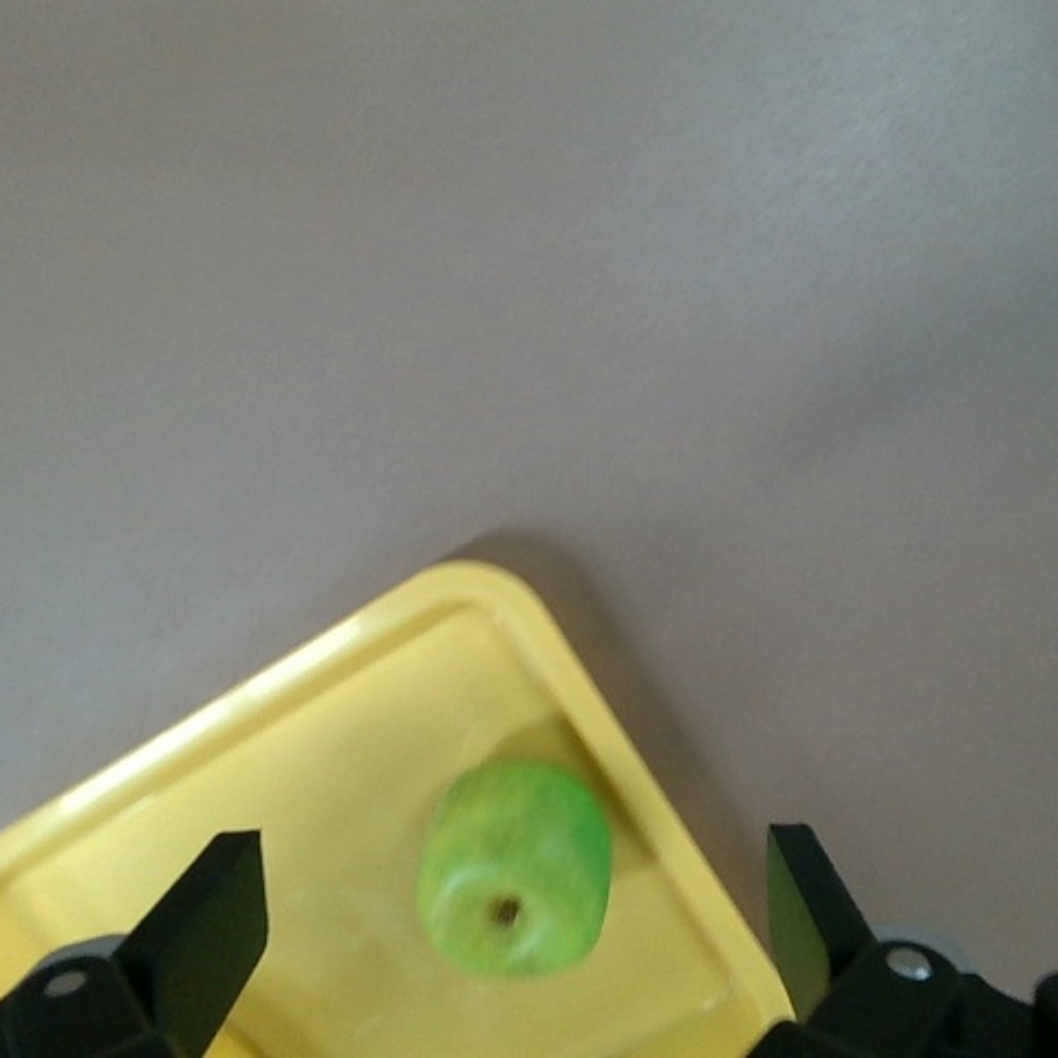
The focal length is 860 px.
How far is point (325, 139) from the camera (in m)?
0.332
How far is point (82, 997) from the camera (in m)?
0.100
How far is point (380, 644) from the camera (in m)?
0.342
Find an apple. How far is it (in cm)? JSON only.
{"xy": [512, 869], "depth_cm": 31.2}
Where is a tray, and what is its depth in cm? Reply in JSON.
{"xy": [283, 818], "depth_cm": 37.9}
